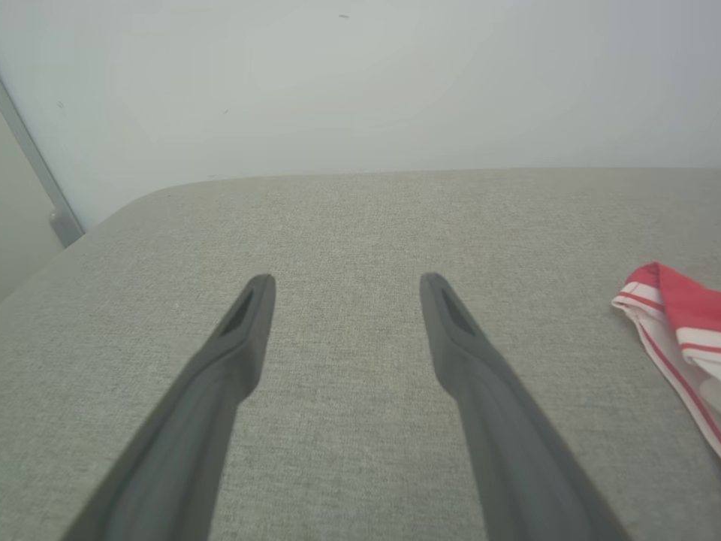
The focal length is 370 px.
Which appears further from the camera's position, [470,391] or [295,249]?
[295,249]

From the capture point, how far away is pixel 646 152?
549 millimetres

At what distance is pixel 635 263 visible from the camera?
0.256 m

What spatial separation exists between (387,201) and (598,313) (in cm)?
21.5

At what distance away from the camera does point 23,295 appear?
31.8cm

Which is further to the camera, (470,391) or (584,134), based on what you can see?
(584,134)

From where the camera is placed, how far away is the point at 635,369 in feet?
0.635

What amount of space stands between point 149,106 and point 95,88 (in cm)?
9.9

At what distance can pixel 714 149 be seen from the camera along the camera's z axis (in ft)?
1.744

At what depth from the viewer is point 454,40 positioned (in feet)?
1.623

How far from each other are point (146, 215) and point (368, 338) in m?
0.327

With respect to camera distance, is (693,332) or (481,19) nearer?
(693,332)

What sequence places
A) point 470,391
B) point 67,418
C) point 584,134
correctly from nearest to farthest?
point 470,391 < point 67,418 < point 584,134

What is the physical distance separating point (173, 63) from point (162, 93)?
57 millimetres

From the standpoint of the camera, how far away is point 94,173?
0.709 metres

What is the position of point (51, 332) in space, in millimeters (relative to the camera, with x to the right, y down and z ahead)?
(-229, 46, 266)

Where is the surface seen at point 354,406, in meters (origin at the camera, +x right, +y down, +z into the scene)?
(-0.003, 0.071, 0.194)

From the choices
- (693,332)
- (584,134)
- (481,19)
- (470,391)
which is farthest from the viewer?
(584,134)

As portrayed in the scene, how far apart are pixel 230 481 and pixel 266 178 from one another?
0.387m

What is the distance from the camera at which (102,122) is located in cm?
63.7

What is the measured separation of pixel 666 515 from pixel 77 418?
294 millimetres

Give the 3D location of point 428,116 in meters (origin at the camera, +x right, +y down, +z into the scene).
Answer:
(0.106, -0.241, 0.560)

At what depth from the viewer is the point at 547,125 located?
54.5 centimetres
